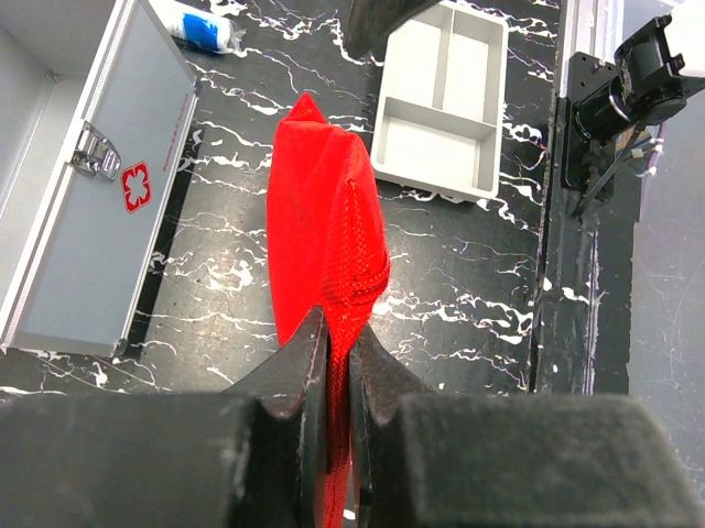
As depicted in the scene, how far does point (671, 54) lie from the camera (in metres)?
0.405

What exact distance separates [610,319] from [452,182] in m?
0.248

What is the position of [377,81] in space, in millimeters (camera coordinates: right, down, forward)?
(38, -214, 498)

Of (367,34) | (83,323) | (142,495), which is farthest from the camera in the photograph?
(83,323)

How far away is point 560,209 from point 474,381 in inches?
9.31

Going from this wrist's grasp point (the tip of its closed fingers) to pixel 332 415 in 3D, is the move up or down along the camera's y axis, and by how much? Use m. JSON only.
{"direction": "down", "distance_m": 0.018}

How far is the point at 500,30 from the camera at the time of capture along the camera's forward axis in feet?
1.703

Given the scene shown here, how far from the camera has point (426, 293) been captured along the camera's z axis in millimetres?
458

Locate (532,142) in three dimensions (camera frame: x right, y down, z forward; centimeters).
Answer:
(23.2, -15.4, 53.1)

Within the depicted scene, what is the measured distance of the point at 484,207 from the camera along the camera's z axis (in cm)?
49.6

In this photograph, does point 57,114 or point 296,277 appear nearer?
point 296,277

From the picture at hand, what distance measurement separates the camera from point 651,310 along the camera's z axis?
20.40 inches

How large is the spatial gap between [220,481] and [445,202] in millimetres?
477

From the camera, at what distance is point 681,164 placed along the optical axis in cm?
57.8

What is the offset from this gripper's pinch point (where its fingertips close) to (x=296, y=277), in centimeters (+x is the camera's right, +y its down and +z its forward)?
(-1.7, -1.5, 2.5)

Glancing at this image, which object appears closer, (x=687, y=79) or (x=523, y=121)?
(x=687, y=79)

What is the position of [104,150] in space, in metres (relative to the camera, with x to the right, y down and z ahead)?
(-0.152, -0.074, 0.271)

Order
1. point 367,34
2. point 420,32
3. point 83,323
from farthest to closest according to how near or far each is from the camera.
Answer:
1. point 420,32
2. point 83,323
3. point 367,34

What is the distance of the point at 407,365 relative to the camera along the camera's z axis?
1.436 feet

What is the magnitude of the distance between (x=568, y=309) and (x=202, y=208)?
0.418 meters

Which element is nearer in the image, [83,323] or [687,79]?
[83,323]

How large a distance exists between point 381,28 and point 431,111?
0.319 meters

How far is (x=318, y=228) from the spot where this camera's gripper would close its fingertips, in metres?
0.036

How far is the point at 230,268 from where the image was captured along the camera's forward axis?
41.8cm

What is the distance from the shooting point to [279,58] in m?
0.476

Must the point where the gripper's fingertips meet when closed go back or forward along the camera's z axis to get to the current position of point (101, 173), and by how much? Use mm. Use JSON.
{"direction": "forward", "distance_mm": 128}

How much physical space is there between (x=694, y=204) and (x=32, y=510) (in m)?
0.734
